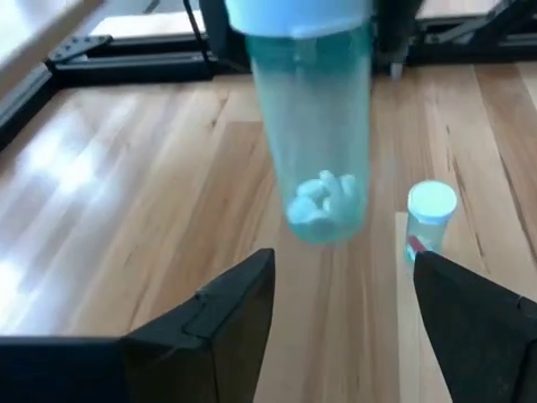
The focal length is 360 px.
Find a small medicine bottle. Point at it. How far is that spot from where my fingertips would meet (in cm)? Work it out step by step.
Where the fingertips would meet: pixel (352, 268), depth ≈ 11.0 cm
Small medicine bottle: pixel (432, 195), depth ≈ 20.4 cm
Ahead = object depth − fingertip depth = 20.4 − 11.0 = 9.4 cm
Right of the fingertips ≈ 5.4 cm
Down from the fingertips ≈ -2.4 cm
Distance = √(ahead² + right² + down²) = √(9.4² + 5.4² + (-2.4)²) = 11.1 cm
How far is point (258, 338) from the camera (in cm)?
8.5
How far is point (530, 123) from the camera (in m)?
0.320
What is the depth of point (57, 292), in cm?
26.4
